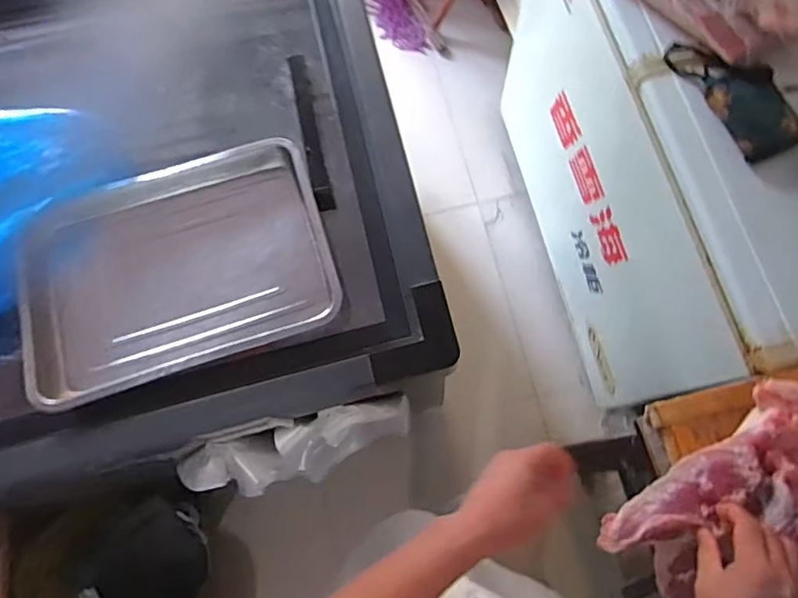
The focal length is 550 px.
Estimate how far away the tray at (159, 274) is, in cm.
75.5
